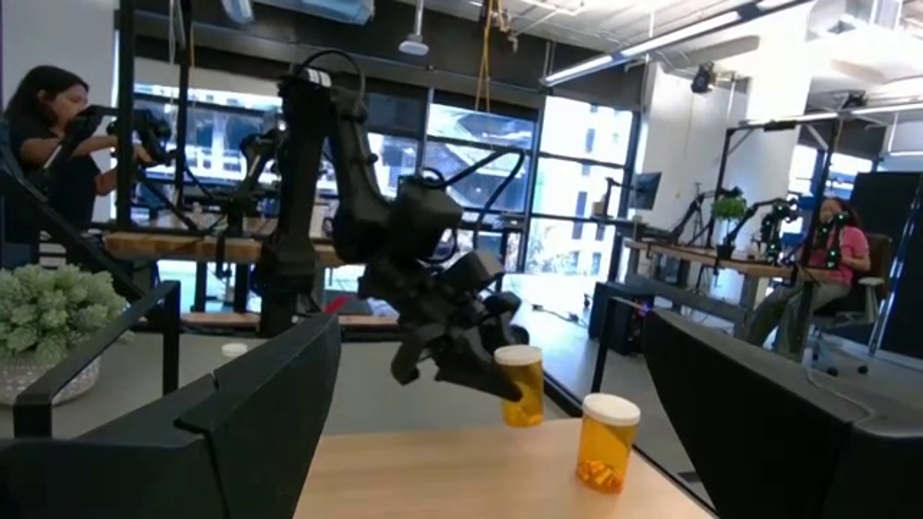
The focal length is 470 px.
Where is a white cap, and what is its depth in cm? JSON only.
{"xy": [610, 410], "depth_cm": 39.9}
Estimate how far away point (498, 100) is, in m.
4.361
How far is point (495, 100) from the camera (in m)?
4.360
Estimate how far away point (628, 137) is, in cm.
457.7
